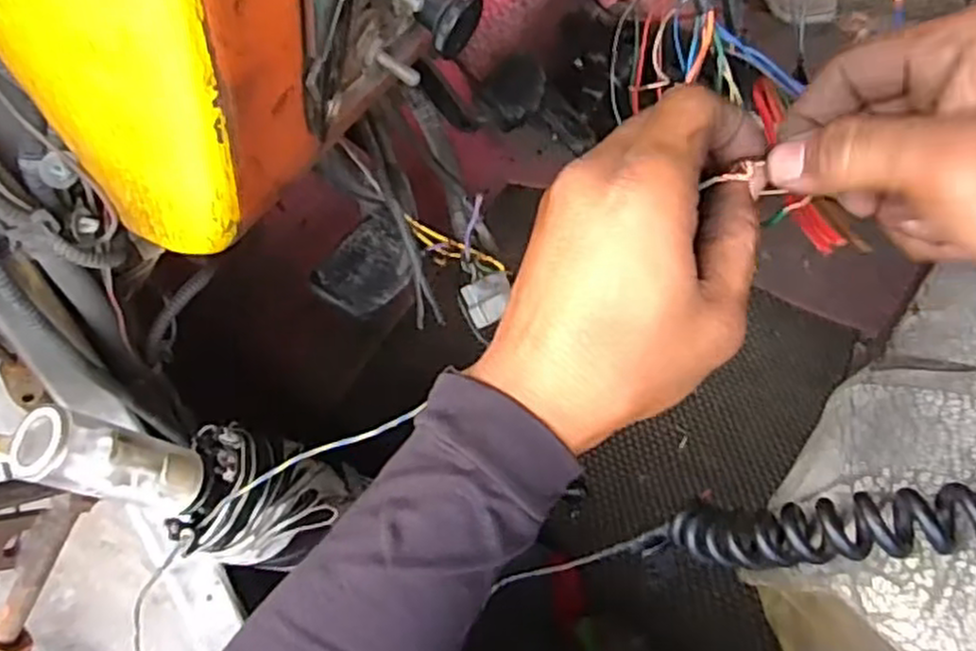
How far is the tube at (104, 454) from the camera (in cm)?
33.1
